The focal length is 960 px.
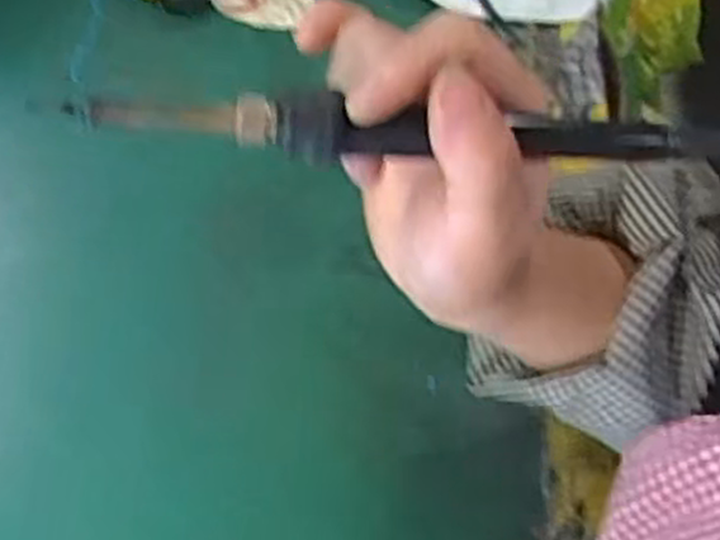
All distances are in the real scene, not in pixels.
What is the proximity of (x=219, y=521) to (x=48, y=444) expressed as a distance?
0.318 feet

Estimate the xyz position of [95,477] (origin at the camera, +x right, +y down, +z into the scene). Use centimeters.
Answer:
(-13.3, 10.4, 49.1)

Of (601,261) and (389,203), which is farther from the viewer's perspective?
(601,261)

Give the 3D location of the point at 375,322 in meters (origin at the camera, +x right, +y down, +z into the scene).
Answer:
(0.008, 0.027, 0.506)

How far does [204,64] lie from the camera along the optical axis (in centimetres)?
58.5

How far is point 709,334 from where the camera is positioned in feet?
1.21

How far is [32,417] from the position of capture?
49.9 cm

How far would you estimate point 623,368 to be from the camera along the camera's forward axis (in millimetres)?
359

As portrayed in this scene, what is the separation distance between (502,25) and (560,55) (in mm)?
43

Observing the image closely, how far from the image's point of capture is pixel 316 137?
0.891 feet

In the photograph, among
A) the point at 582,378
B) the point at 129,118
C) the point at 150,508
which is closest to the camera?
the point at 129,118

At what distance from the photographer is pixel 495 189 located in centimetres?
27.3

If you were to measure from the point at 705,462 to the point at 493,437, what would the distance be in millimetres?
185

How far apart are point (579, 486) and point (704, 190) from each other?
3.044 ft

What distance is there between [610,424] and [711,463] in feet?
0.19

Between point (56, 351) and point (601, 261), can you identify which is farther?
point (56, 351)

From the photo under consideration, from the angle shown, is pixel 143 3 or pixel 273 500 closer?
pixel 273 500

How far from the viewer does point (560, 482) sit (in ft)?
1.60

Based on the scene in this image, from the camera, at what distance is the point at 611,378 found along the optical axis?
14.16 inches

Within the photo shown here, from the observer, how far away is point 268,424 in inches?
19.56

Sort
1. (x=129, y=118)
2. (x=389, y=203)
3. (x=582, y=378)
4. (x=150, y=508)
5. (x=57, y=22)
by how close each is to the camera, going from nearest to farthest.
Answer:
(x=129, y=118)
(x=389, y=203)
(x=582, y=378)
(x=150, y=508)
(x=57, y=22)

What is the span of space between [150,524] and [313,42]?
0.28 metres

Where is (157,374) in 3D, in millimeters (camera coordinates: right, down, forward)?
(-105, 54, 504)
